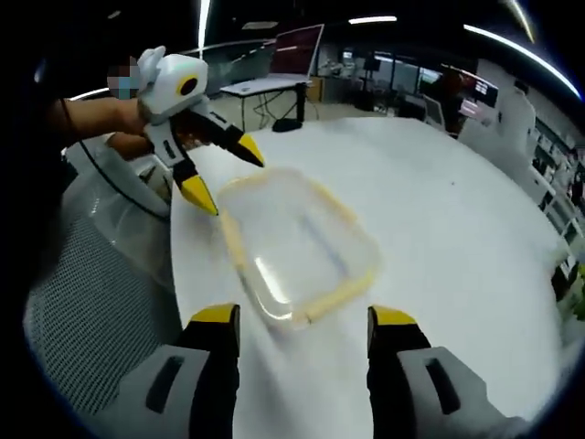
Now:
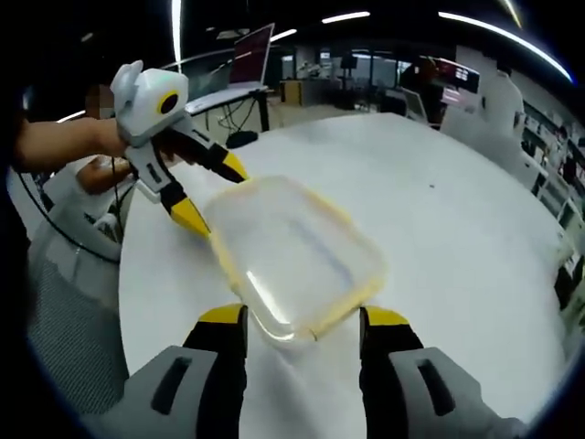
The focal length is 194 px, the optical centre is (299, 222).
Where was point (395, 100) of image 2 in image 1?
[414, 106]
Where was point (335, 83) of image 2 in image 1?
[357, 84]
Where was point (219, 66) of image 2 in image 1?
[241, 56]
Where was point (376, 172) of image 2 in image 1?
[409, 167]
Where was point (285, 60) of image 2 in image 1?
hidden
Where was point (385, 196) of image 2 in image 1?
[418, 186]
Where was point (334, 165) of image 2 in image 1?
[375, 157]
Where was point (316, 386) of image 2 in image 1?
hidden
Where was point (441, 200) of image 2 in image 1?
[460, 196]
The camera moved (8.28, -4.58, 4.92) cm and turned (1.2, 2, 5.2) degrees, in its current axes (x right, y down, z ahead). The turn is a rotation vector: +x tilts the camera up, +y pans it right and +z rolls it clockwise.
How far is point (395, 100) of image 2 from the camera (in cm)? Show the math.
In image 1: (414, 106)
Lens distortion: too large to triangulate
Depth by eye ~ 311.1 cm
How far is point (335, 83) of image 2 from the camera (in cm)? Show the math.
In image 1: (357, 84)
Lens distortion: too large to triangulate
Depth by eye ~ 388.3 cm
